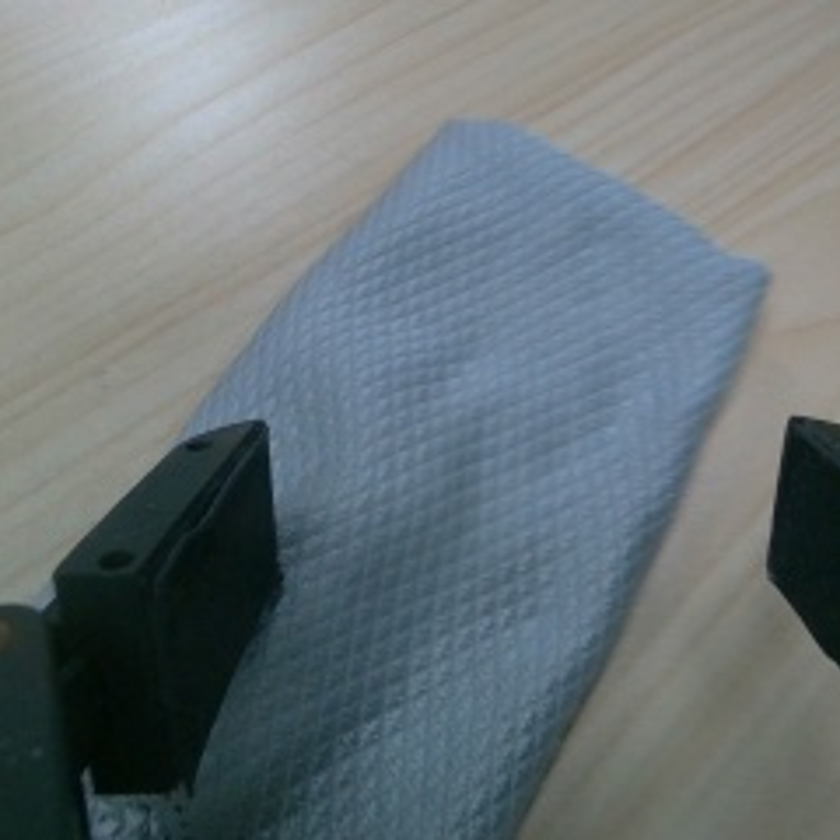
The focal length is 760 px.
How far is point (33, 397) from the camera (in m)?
0.132
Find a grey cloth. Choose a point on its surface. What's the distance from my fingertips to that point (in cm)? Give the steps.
Where the fingertips would meet: at (516, 470), depth ≈ 11.4 cm
Grey cloth: at (484, 369), depth ≈ 11.9 cm
Ahead = object depth - fingertip depth = 11.9 - 11.4 = 0.5 cm
Right of the fingertips ≈ -0.4 cm
Down from the fingertips ≈ -1.5 cm
Straight-line distance = √(ahead² + right² + down²) = √(0.5² + (-0.4)² + (-1.5)²) = 1.6 cm
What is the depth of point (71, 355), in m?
0.136
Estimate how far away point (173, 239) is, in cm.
14.9
